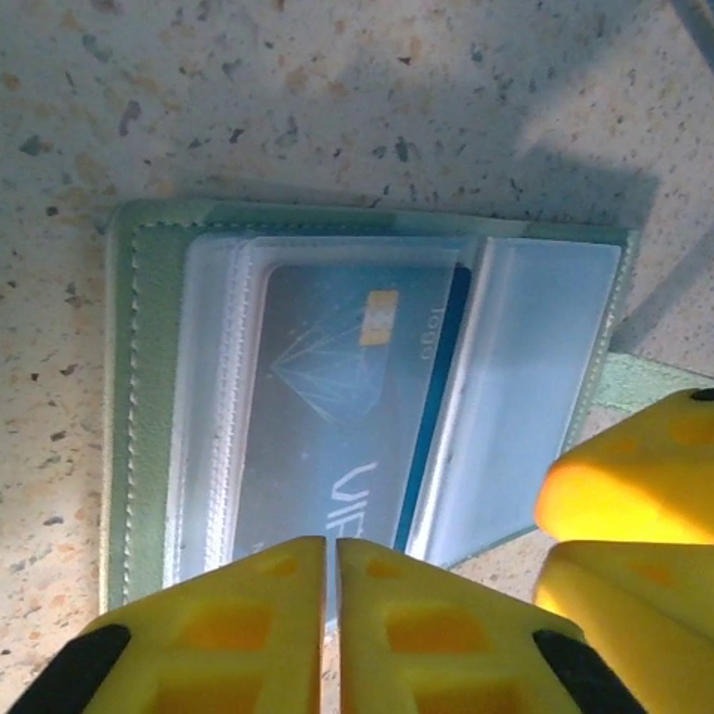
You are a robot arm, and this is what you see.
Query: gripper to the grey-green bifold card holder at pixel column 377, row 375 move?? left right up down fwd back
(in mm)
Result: right by 9, up by 15, forward by 37
